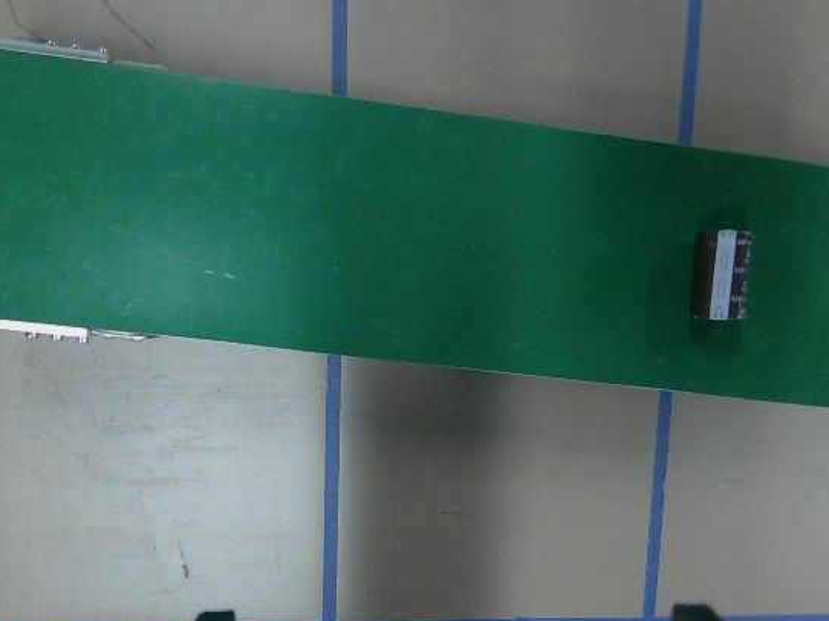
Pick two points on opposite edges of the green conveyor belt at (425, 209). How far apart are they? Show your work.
Physical size ≈ 14.9 cm
Opposite edges: (409, 362), (436, 112)
Size in pixels = √((436 - 409)² + (362 - 112)²) = 251 px
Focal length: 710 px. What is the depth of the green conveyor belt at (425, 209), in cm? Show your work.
Depth = focal length · physical size / size in pixels = 710 · 14.9 / 251 = 42.1 cm
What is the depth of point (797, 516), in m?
0.536
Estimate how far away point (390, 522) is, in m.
0.513
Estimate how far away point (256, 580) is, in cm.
51.0
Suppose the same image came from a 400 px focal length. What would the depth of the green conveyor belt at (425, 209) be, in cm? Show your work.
Depth = focal length · physical size / size in pixels = 400 · 14.9 / 251 = 23.7 cm
